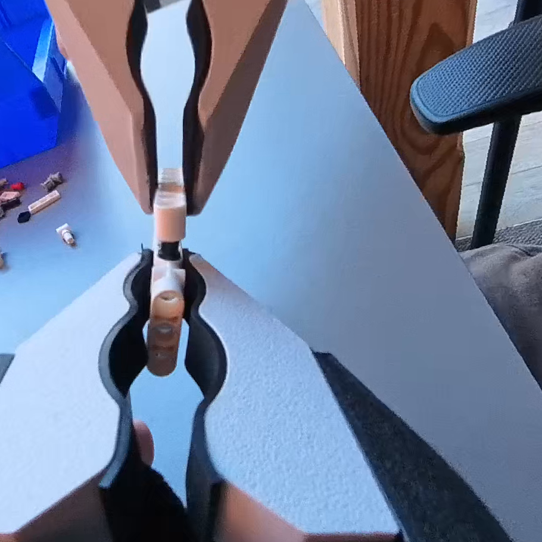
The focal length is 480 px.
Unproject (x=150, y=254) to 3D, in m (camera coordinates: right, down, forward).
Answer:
(-0.033, -0.004, 0.123)

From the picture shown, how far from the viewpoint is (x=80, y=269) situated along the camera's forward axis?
0.878 ft

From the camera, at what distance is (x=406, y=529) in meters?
0.07

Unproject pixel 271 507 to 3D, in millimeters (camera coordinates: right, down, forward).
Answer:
(-1, 33, 66)

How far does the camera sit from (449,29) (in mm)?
775

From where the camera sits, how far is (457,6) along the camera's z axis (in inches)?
29.81

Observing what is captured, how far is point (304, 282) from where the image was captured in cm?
23.1

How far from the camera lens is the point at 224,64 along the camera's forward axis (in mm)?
119

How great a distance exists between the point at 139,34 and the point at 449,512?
0.393 feet

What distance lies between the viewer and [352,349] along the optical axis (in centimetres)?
20.1

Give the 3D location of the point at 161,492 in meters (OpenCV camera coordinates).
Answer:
(-0.041, 0.082, 0.165)

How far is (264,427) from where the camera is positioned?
79mm

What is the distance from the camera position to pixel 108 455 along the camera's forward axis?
6.8cm
